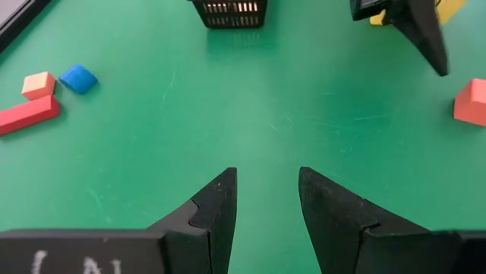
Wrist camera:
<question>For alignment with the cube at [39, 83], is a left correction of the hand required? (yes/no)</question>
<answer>Yes.</answer>
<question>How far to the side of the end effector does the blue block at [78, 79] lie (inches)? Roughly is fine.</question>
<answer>9 in left.</answer>
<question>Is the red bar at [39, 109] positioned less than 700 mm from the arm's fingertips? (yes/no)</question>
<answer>Yes.</answer>
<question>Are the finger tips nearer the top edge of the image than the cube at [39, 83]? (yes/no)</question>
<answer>No.</answer>
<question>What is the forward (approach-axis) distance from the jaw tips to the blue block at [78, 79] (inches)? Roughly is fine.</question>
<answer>The blue block at [78, 79]: 9 in.</answer>
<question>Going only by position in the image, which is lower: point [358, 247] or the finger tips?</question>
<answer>In the image, point [358, 247] appears lower than the finger tips.</answer>
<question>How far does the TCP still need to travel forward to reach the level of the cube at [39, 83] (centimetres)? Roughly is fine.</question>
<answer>Still 22 cm.</answer>
